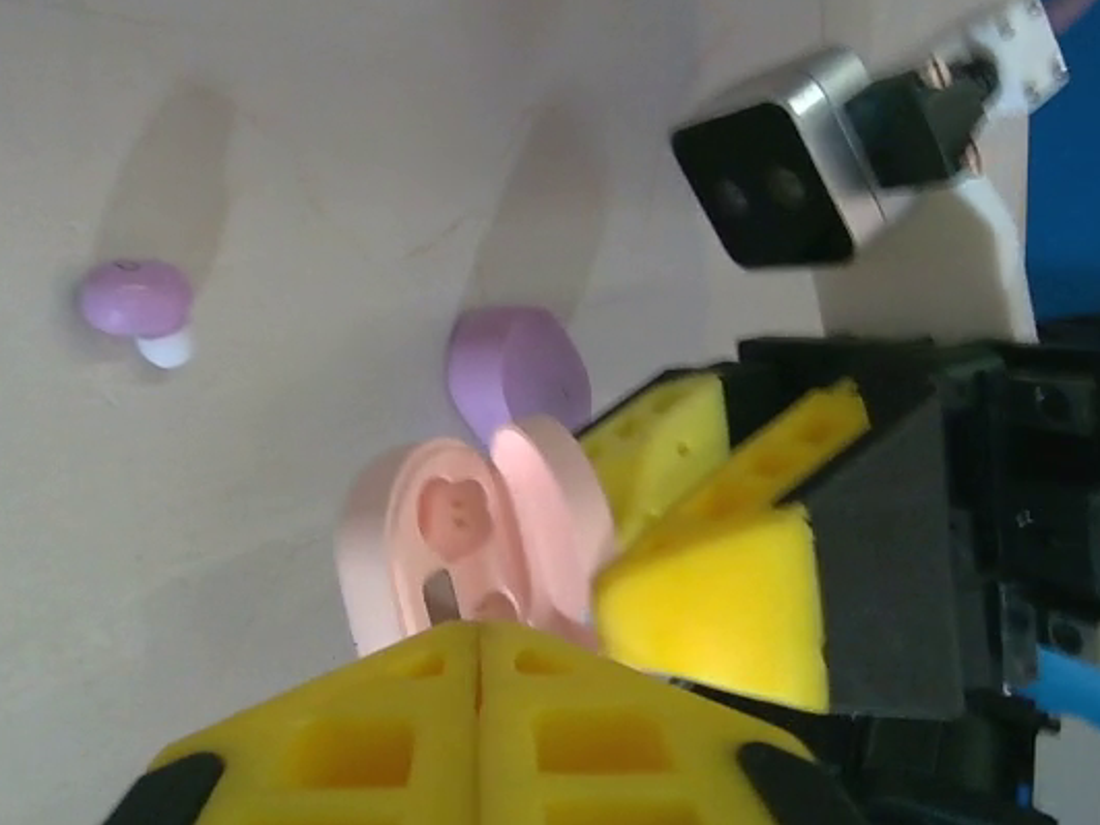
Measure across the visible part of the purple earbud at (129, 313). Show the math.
Physical size ≈ 2.0 cm
Opposite edges: (80, 312), (188, 316)
Size in the image = √((188 - 80)² + (316 - 312)²) = 108 px
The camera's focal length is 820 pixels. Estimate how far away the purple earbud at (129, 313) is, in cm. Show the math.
Depth = focal length · physical size / size in the image = 820 · 2.0 / 108 = 15.2 cm
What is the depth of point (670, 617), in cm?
13.6
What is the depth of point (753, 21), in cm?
47.6
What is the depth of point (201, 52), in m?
0.18
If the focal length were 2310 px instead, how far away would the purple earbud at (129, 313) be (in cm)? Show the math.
Depth = focal length · physical size / size in the image = 2310 · 2.0 / 108 = 42.8 cm
